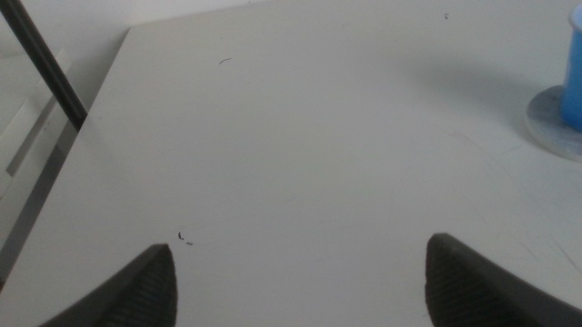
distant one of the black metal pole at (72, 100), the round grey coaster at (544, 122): the black metal pole
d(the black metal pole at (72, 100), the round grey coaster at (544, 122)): 0.44 metres
